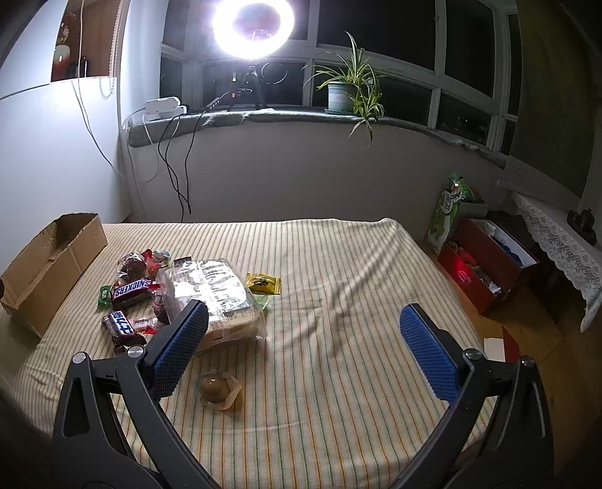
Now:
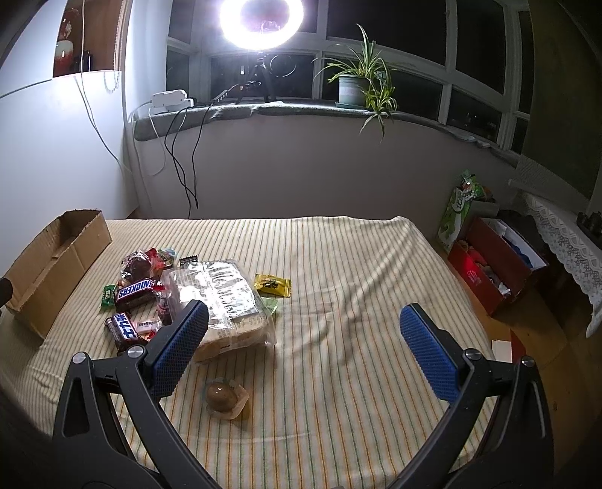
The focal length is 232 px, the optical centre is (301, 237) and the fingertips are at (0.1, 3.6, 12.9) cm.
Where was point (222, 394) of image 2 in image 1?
[215, 385]
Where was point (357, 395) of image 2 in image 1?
[346, 385]
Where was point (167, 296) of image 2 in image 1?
[162, 294]
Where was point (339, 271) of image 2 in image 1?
[327, 269]
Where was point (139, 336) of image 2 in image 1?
[135, 332]
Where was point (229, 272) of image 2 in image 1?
[221, 269]
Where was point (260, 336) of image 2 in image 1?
[251, 330]
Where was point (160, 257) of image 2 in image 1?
[155, 258]
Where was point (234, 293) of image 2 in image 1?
[227, 289]
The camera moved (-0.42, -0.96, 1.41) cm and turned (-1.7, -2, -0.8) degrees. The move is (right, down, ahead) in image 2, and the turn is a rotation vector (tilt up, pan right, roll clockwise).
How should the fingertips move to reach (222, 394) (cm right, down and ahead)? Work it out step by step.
Same point in image 1: (215, 385)
Lens distortion: too large to triangulate
Estimated depth ≈ 15.5 cm
Right of the camera ≈ -6.7 cm
Down from the camera ≈ 13.3 cm
Offset = (right, down, depth) - fingertips = (-6.7, 13.3, 15.5) - (0.1, 3.6, 12.9) = (-6.8, 9.7, 2.6) cm
Would the fingertips close on that exact spot? no
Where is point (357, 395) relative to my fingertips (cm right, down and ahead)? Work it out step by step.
Same point in image 1: (346, 385)
Lens distortion: too large to triangulate
Estimated depth ≈ 17.3 cm
Right of the camera ≈ 5.1 cm
Down from the camera ≈ 14.5 cm
Offset = (right, down, depth) - fingertips = (5.1, 14.5, 17.3) - (0.1, 3.6, 12.9) = (5.0, 10.9, 4.4) cm
Would the fingertips close on that exact spot? no
